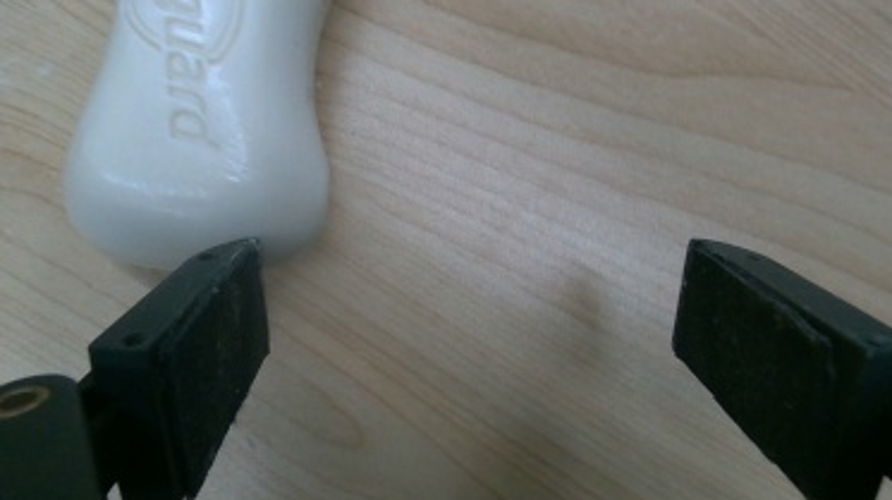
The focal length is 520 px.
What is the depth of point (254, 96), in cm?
9.7
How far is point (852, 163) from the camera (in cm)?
12.6
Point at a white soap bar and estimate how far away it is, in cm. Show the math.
Pixel: (197, 173)
Endpoints: (91, 96), (315, 115)
Span in the image = √((315 - 91)² + (115 - 96)²) = 225 px
Actual span ≈ 4.2 cm
Depth = focal length × actual span / span in the image = 520 × 4.2 / 225 = 9.7 cm
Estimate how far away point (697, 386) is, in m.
0.118
